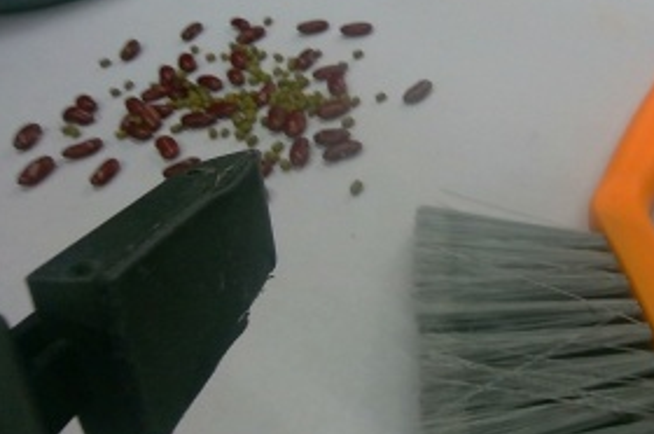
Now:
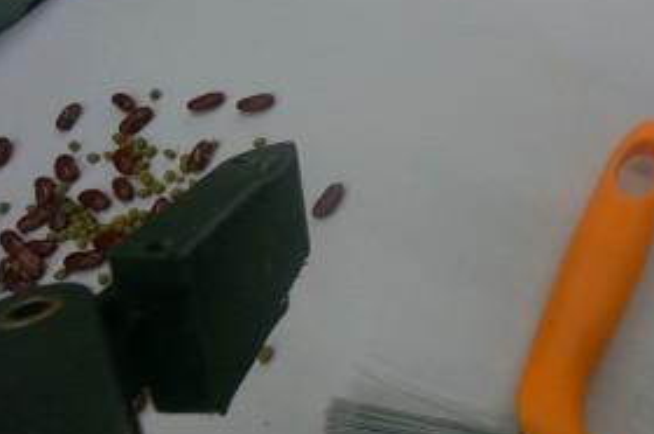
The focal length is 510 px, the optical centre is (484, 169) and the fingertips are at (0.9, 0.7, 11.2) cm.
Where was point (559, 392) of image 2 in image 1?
[630, 195]
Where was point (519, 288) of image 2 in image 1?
[586, 152]
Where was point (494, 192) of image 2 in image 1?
[562, 92]
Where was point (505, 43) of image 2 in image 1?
[571, 4]
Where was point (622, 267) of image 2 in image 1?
out of view
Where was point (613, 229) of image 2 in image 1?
out of view
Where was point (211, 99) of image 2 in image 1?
[317, 25]
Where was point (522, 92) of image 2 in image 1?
[586, 33]
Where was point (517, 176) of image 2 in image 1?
[582, 83]
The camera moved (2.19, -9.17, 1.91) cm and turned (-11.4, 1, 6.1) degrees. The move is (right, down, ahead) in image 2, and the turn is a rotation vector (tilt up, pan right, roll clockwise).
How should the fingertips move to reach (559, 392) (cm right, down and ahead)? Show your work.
In image 1: (630, 195)
Lens distortion: small
Without the rotation = (630, 195) rotated by (11.4, -1, -6.1) degrees = (619, 78)
Parallax in y = 78 - 392 = -314 px
Pixels from centre = 78 - 169 = -91 px
Depth = (focal length × move down - pixels from centre × move ahead) / parallax = (510 × (-9.17) - (-91) × 1.91) / (-314) = (-4676.7 - (-173.81)) / (-314) = -4502.89 / (-314) = 14.3 cm
Right of the camera = (x - centre x) × depth / focal length = (559 - 484) × 14.3 / 510 = 2.1 cm
Down from the camera = (y - centre y) × depth / focal length = (392 - 169) × 14.3 / 510 = 6.3 cm
From the fingertips = (right, down, depth) - fingertips = (2.1, 6.3, 14.3) - (0.9, 0.7, 11.2) = (1.2, 5.6, 3.1) cm
Would closing now pinch that exact spot? no
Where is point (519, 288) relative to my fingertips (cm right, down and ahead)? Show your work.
In image 1: (586, 152)
Lens distortion: small
Without the rotation = (586, 152) rotated by (11.4, -1, -6.1) degrees = (572, 38)
Parallax in y = 38 - 288 = -250 px
Pixels from centre = 38 - 169 = -131 px
Depth = (focal length × move down - pixels from centre × move ahead) / parallax = (510 × (-9.17) - (-131) × 1.91) / (-250) = (-4676.7 - (-250.21)) / (-250) = -4426.49 / (-250) = 17.7 cm
Right of the camera = (x - centre x) × depth / focal length = (519 - 484) × 17.7 / 510 = 1.2 cm
Down from the camera = (y - centre y) × depth / focal length = (288 - 169) × 17.7 / 510 = 4.1 cm
From the fingertips = (right, down, depth) - fingertips = (1.2, 4.1, 17.7) - (0.9, 0.7, 11.2) = (0.3, 3.4, 6.5) cm
Would closing now pinch that exact spot? no
